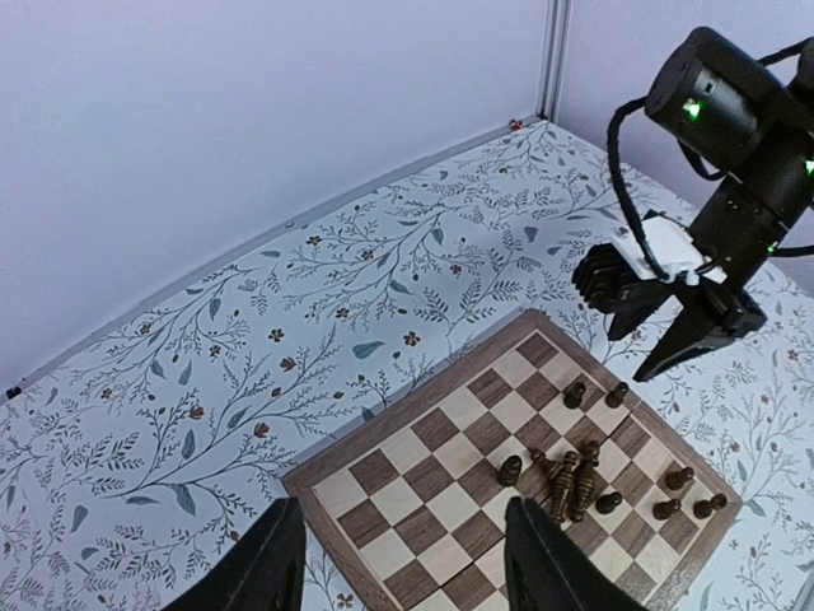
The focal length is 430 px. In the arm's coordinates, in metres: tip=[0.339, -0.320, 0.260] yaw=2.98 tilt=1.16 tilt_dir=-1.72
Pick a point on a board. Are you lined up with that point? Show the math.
Board: pixel (402, 499)
Where the gripper would land if it went straight down: (413, 580)
Gap right in the picture ≈ -0.008 m
Gap up in the picture ≈ 0.063 m
Picture right, in the arm's axes = (cos(yaw), sin(yaw)) = (cos(2.98), sin(2.98)) = (-0.987, 0.161)
Picture up, in the arm's axes = (-sin(yaw), cos(yaw)) = (-0.161, -0.987)
Move = gap right × picture right + gap up × picture up = -0.008 × (-0.987, 0.161) + 0.063 × (-0.161, -0.987) = (-0.002, -0.063) m
New position = tip + move = (0.339, -0.320) + (-0.002, -0.063) = (0.337, -0.383) m
Distance to move = √((-0.002)² + (-0.063)²) = 0.063 m
Lined up (within 0.02 m)? 0.063 ≥ 0.02, so no
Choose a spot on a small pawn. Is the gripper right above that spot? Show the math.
Small pawn: pixel (513, 465)
Where the gripper would land if it went straight down: (413, 580)
Gap right in the picture ≈ 0.076 m
Gap up in the picture ≈ 0.081 m
Picture right, in the arm's axes = (cos(yaw), sin(yaw)) = (cos(2.98), sin(2.98)) = (-0.987, 0.161)
Picture up, in the arm's axes = (-sin(yaw), cos(yaw)) = (-0.161, -0.987)
Move = gap right × picture right + gap up × picture up = 0.076 × (-0.987, 0.161) + 0.081 × (-0.161, -0.987) = (-0.088, -0.068) m
New position = tip + move = (0.339, -0.320) + (-0.088, -0.068) = (0.251, -0.388) m
Distance to move = √((-0.088)² + (-0.068)²) = 0.111 m
Lined up (within 0.02 m)? 0.111 ≥ 0.02, so no
